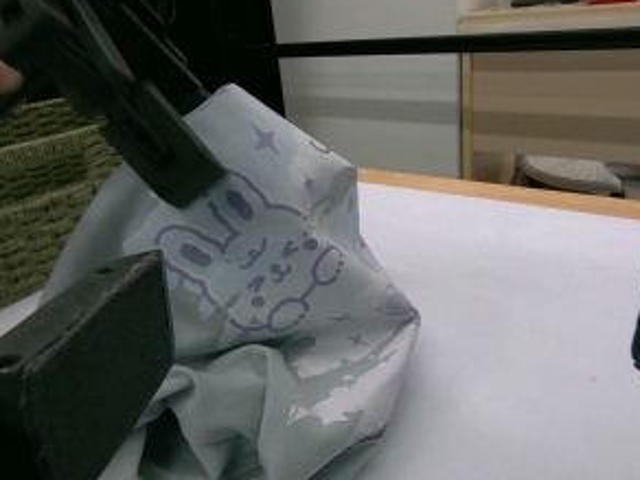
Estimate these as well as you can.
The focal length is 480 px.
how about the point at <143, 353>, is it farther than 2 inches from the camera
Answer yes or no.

yes

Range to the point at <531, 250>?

14.6 inches

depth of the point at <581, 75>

50.1 inches

